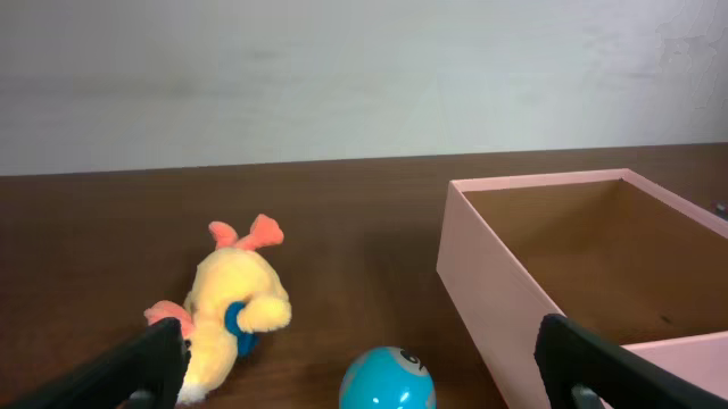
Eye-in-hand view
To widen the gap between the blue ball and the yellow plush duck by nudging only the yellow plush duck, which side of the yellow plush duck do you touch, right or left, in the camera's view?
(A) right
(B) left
(A) right

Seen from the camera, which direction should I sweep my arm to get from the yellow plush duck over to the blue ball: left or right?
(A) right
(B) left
(A) right

